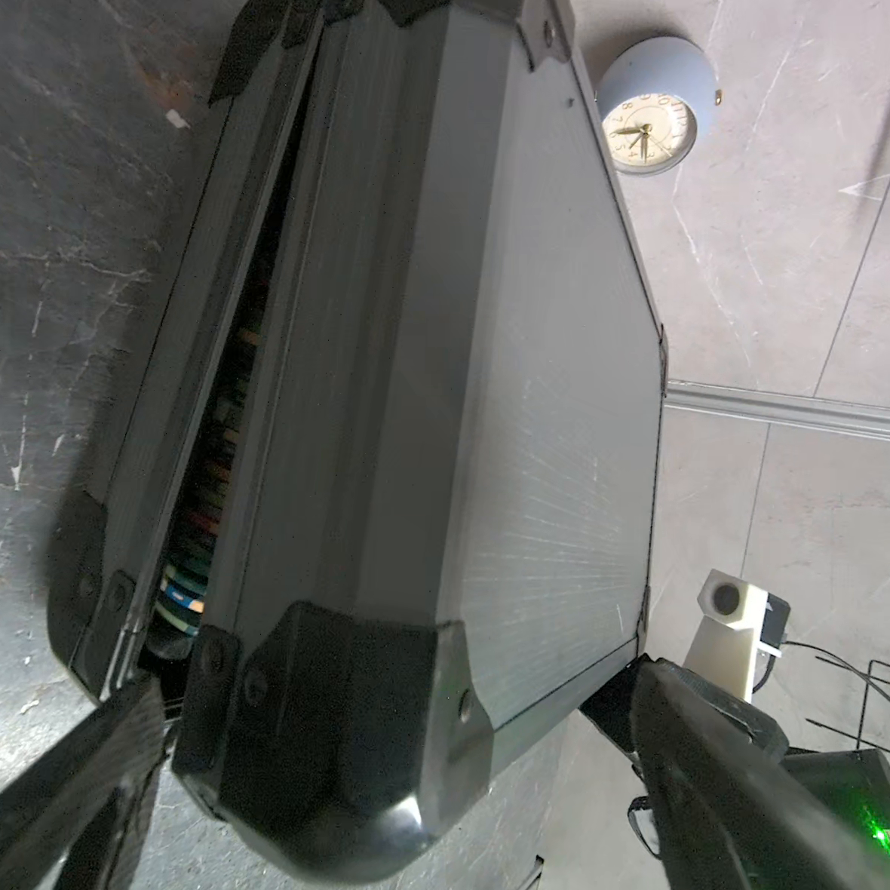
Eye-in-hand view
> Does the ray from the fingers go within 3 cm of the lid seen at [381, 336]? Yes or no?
No.
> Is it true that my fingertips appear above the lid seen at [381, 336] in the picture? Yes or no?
No.
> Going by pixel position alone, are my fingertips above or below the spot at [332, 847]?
The fingertips appear above the spot at [332, 847] in the image.
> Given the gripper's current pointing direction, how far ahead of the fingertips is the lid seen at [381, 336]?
Still 35 mm.
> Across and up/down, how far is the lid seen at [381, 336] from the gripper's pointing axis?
The gripper should go 3 mm left and 57 mm up.
